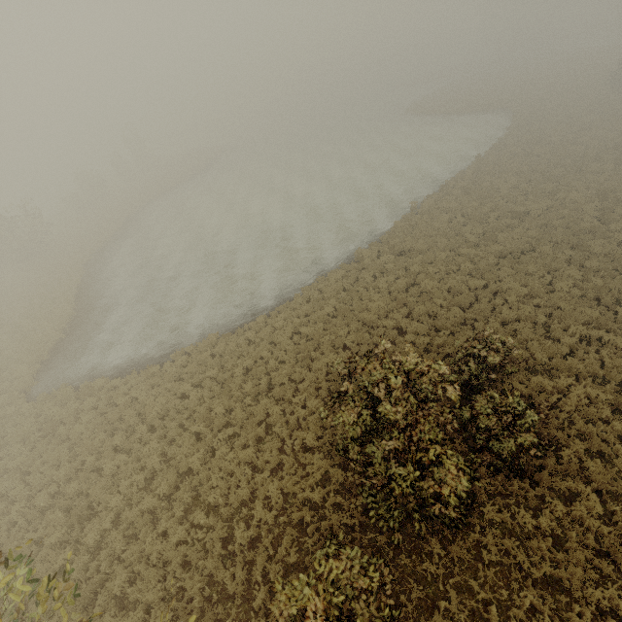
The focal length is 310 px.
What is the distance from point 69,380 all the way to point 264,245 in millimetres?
15963

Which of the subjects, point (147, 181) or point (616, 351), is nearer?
point (616, 351)

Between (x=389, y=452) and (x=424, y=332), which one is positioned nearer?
(x=389, y=452)

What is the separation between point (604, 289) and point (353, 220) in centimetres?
1681

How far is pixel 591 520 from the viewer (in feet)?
26.5

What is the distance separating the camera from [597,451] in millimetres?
9586

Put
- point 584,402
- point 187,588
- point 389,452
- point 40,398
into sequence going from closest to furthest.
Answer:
1. point 389,452
2. point 187,588
3. point 584,402
4. point 40,398

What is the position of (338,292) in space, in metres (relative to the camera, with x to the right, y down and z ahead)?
(1.59, -1.09, 17.91)

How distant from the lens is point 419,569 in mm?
8211

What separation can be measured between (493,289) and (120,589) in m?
18.5

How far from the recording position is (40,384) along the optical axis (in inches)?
711

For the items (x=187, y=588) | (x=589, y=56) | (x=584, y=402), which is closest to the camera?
(x=187, y=588)

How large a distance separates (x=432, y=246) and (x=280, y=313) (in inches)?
411

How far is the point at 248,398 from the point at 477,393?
902 centimetres

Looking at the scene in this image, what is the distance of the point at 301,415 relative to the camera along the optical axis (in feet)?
41.1

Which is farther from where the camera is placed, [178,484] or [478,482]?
[178,484]

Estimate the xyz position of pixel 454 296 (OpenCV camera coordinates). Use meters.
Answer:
(7.16, -0.70, 15.54)

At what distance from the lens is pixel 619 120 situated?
27859mm

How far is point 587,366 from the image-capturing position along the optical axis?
11461mm

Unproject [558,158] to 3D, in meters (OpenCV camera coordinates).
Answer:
(19.11, -11.75, 24.03)
